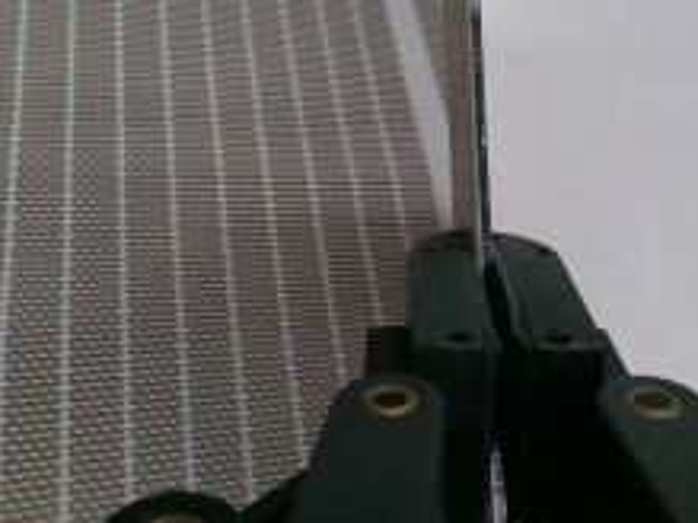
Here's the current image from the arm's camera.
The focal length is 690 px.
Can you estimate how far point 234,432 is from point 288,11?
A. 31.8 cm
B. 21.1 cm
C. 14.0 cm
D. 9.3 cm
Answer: C
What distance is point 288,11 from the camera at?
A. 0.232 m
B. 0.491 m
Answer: A
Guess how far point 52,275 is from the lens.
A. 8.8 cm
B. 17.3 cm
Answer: B
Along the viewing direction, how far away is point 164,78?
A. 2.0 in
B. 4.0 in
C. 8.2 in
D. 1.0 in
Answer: C
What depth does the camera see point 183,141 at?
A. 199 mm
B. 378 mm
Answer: A
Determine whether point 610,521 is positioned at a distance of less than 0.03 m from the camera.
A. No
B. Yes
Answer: A
